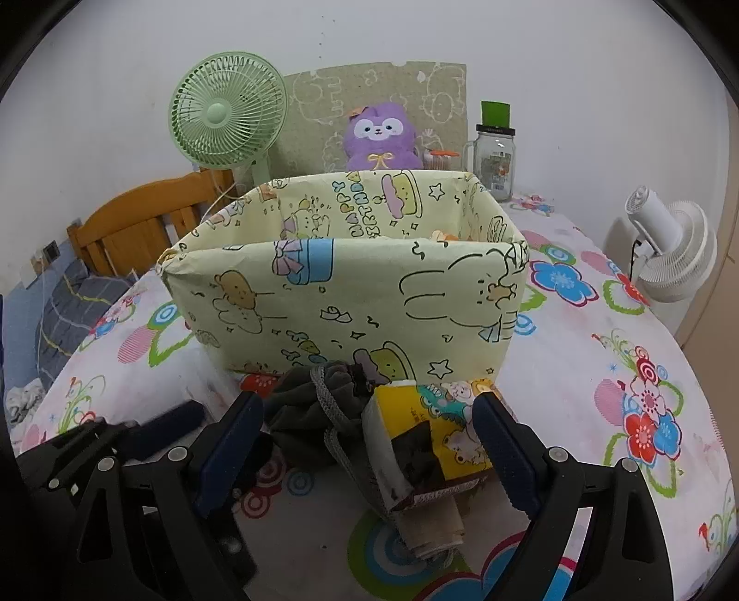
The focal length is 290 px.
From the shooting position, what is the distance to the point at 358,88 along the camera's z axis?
45.0cm

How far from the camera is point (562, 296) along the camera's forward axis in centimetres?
22.4

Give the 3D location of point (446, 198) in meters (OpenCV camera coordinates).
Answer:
(0.068, -0.101, 0.223)

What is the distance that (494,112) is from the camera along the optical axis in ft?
1.15

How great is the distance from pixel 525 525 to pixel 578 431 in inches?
2.67

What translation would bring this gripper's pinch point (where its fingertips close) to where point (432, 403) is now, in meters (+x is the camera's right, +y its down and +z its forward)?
(0.025, -0.001, -0.019)

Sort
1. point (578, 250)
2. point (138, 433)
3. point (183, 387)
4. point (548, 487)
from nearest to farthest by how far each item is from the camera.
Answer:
1. point (548, 487)
2. point (138, 433)
3. point (183, 387)
4. point (578, 250)

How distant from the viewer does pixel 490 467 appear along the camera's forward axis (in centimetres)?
9.4

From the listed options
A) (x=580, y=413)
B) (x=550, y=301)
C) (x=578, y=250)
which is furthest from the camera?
(x=578, y=250)

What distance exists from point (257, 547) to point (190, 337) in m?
0.19

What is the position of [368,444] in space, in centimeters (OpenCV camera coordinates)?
(0.0, 5.5, 11.4)

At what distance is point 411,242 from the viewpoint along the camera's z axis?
105mm

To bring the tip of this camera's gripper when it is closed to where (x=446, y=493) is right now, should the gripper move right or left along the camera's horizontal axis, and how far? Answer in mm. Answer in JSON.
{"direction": "right", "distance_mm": 29}

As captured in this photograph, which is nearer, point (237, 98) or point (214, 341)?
point (214, 341)

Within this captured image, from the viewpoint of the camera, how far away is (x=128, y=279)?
0.73 metres

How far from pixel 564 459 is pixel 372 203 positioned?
0.23 meters

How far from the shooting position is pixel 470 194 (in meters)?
0.19

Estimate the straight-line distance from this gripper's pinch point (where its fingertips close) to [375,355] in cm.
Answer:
2.5

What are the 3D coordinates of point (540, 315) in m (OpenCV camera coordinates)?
(0.145, -0.001, 0.207)

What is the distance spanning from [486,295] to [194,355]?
0.22 m

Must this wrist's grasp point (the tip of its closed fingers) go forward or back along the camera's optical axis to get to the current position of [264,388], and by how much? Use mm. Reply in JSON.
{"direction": "forward", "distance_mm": 48}

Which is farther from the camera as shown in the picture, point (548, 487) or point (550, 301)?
point (550, 301)

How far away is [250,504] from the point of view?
0.12m

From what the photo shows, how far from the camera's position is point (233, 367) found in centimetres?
18.0

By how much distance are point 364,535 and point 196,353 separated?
19.1cm

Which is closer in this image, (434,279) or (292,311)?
(434,279)

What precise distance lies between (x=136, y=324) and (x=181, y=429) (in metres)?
0.22
